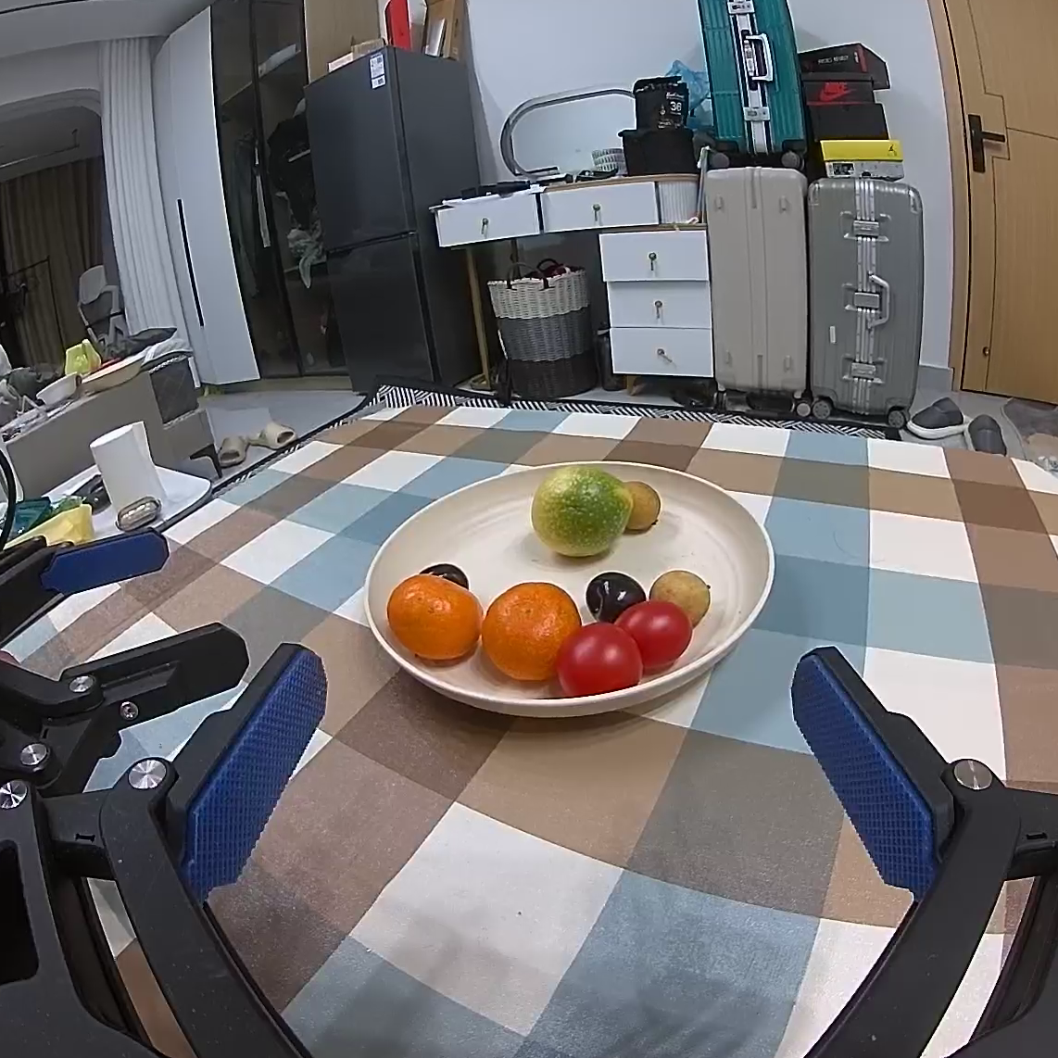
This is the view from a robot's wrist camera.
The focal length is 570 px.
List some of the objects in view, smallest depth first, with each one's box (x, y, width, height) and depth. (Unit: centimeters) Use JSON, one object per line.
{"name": "red tomato", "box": [557, 623, 85, 74], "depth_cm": 19.7}
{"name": "red tomato", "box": [616, 600, 76, 71], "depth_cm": 21.5}
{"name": "black plum", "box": [586, 572, 61, 51], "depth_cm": 24.4}
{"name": "green citrus fruit", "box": [532, 466, 101, 92], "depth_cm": 28.1}
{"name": "white plate", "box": [365, 462, 410, 255], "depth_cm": 33.9}
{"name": "shoe box", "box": [799, 44, 91, 46], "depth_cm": 117.6}
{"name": "shoe box", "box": [819, 139, 86, 42], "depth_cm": 126.4}
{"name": "shoe box", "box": [806, 102, 83, 39], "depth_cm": 127.1}
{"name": "shoe box", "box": [802, 73, 74, 35], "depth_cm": 127.3}
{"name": "gray suitcase", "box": [809, 178, 115, 250], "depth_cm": 130.5}
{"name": "gray suitcase", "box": [705, 168, 104, 238], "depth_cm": 144.1}
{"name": "black refrigerator", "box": [306, 48, 174, 345], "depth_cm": 172.2}
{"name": "woven laundry basket", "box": [488, 260, 110, 138], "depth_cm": 185.2}

